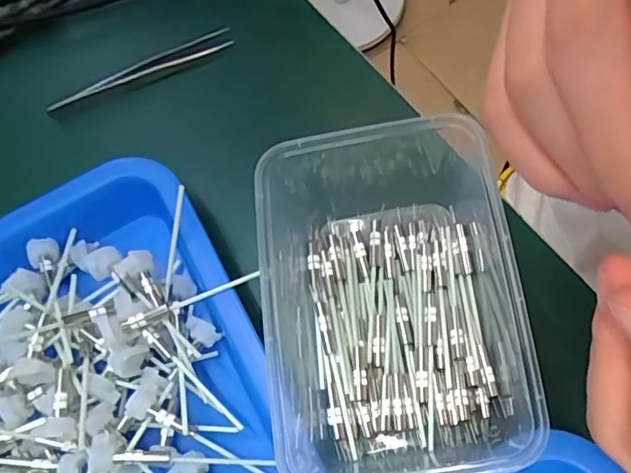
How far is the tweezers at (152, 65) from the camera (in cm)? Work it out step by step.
Opposite edges: (46, 112), (231, 35)
True size across the line of sight ≈ 13.3 cm
Size in pixels = √((231 - 46)² + (112 - 35)²) = 200 px
Focal length ≈ 520 px
Distance from the camera = focal length × true size / size in pixels = 520 × 13.3 / 200 = 34.6 cm
